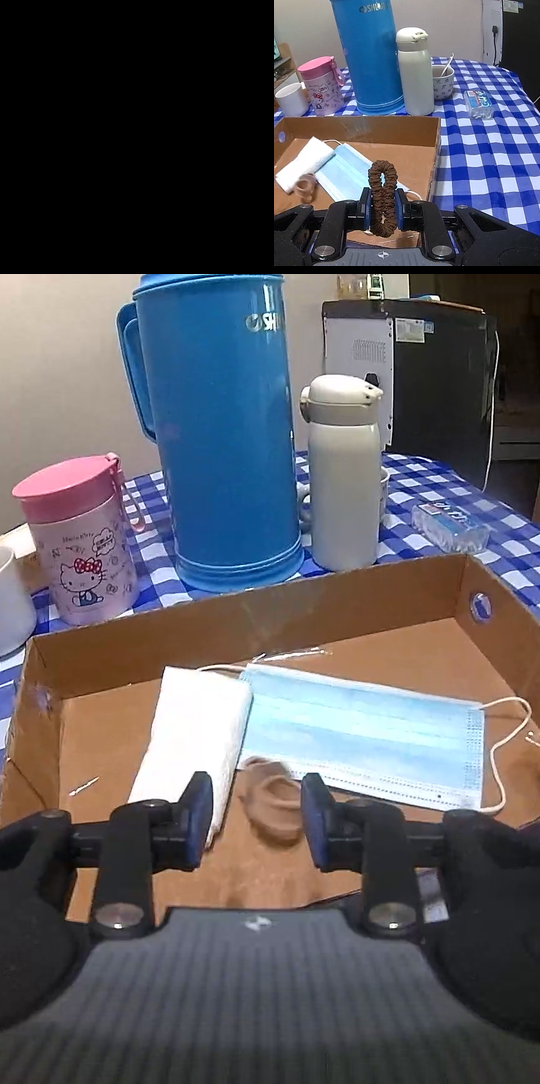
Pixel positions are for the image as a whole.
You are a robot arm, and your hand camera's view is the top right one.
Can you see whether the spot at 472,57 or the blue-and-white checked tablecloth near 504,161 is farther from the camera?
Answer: spot at 472,57
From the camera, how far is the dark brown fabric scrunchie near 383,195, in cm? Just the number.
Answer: 11.8
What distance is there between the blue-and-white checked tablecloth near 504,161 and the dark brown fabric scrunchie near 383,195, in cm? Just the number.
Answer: 27.2
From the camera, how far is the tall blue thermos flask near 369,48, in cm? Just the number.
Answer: 37.5
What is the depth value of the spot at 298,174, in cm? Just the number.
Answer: 30.7
